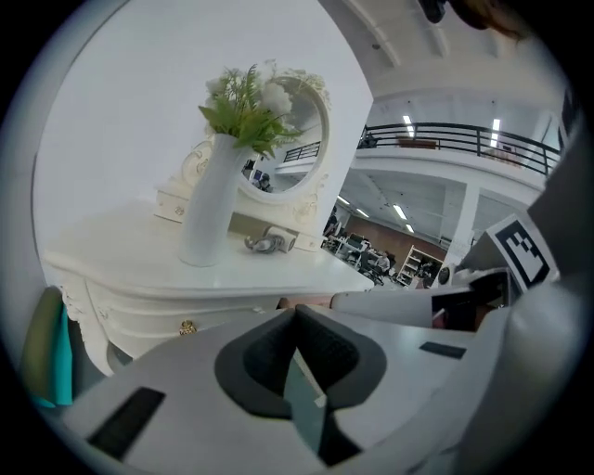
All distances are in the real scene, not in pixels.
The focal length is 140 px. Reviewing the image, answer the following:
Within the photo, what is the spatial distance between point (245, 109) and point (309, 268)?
1.449ft

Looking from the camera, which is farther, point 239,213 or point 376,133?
point 376,133

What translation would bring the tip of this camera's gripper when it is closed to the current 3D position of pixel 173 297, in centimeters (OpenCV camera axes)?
(-18.2, 3.8, 4.1)

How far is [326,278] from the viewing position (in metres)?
0.429

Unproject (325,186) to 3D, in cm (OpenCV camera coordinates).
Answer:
(16.6, -25.8, 73.9)

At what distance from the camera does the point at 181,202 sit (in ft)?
1.116

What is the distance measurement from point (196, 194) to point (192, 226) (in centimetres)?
5.4

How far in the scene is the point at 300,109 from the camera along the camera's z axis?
538 mm

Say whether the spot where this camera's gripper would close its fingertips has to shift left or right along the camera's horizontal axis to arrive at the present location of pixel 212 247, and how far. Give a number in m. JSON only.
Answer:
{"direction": "left", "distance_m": 0.160}

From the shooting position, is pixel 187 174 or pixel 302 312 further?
pixel 187 174

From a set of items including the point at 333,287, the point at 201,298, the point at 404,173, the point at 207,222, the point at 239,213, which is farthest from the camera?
the point at 404,173

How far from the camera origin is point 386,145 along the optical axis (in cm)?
250.8

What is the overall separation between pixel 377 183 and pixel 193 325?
4363mm

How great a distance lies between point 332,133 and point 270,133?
0.627 meters

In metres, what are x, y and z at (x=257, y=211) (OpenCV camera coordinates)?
(-0.163, -0.094, 0.589)

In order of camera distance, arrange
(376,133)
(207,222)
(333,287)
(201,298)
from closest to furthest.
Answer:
(201,298) → (207,222) → (333,287) → (376,133)

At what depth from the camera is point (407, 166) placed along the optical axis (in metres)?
1.935

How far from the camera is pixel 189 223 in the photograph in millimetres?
201

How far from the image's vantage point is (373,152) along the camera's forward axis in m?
2.482

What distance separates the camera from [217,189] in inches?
8.24

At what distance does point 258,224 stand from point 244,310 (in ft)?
1.038

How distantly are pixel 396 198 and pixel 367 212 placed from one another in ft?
4.540

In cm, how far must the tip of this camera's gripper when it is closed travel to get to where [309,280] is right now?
27.0

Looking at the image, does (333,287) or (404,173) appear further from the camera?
(404,173)

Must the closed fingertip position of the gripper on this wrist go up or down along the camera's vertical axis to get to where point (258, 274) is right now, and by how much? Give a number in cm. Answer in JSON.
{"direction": "down", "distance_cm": 3.7}

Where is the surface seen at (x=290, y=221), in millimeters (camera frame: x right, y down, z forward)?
(-22, -63, 708)

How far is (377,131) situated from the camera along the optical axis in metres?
2.781
